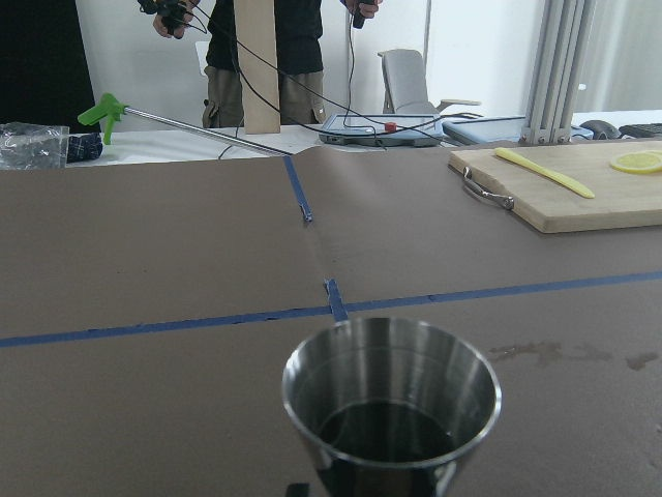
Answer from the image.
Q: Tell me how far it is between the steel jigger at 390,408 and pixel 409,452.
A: Just about 1.5 centimetres.
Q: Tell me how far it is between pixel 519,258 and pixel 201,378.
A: Just about 27.8 centimetres.
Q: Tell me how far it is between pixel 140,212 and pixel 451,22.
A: Just about 245.4 centimetres.
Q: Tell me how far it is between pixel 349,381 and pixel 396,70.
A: Just about 217.3 centimetres.
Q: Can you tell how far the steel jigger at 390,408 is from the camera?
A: 16.5 centimetres from the camera.
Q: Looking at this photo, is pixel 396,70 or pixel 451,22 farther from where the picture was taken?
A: Pixel 451,22 is the farther one.
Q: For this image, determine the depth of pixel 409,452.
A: Its depth is about 16.0 centimetres.
